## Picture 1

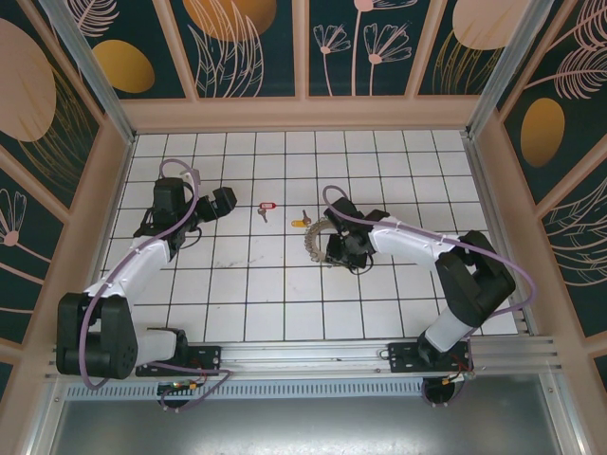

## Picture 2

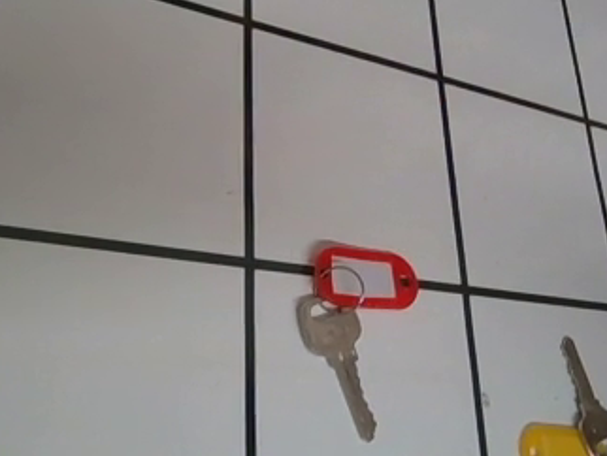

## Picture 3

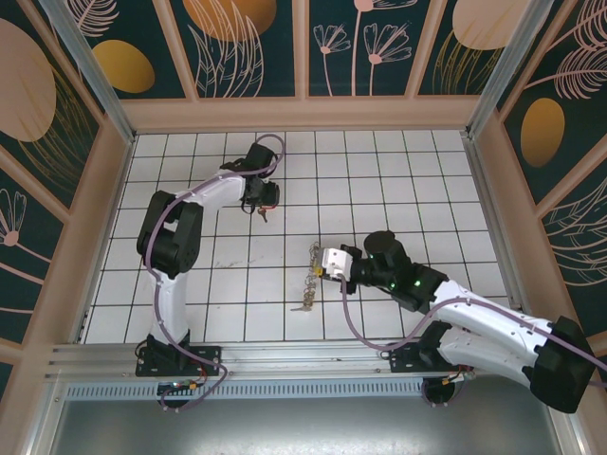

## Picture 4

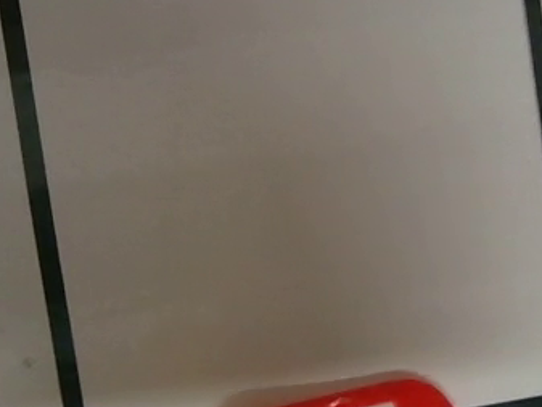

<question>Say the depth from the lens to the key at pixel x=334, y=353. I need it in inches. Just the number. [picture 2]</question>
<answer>10.7</answer>
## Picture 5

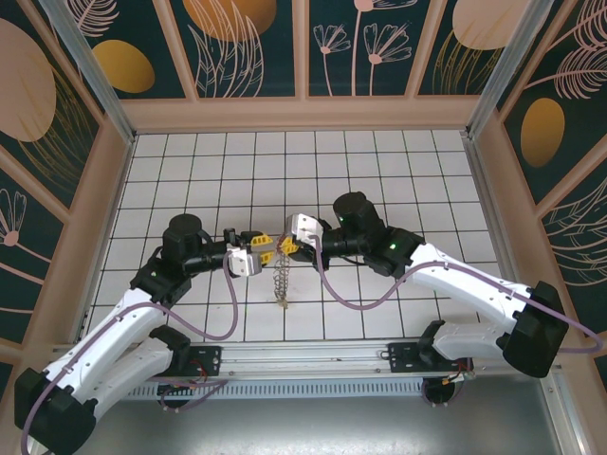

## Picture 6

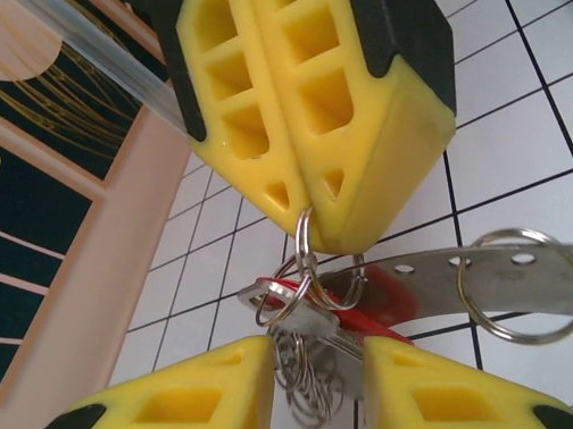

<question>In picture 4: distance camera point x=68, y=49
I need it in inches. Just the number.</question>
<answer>4.9</answer>
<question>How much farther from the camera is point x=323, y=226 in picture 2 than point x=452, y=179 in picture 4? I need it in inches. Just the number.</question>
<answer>6.4</answer>
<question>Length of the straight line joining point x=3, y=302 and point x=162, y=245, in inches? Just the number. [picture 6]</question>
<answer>8.8</answer>
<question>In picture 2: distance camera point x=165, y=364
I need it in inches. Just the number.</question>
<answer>9.4</answer>
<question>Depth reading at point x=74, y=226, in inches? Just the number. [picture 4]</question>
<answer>4.9</answer>
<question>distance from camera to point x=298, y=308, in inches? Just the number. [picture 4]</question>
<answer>4.8</answer>
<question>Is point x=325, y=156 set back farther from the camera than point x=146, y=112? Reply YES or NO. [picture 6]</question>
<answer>NO</answer>
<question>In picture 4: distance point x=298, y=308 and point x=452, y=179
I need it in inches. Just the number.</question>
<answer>1.5</answer>
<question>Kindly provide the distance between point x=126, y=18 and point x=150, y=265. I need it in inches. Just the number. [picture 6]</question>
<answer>17.2</answer>
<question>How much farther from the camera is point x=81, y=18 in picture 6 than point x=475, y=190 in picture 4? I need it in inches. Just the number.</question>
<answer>26.5</answer>
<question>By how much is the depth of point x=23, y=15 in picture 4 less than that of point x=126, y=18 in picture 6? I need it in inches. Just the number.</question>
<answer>26.4</answer>
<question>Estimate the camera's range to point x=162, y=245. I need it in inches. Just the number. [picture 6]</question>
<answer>29.2</answer>
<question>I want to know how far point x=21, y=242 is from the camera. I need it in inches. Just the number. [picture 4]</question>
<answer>4.9</answer>
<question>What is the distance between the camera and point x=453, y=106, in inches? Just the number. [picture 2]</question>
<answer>13.5</answer>
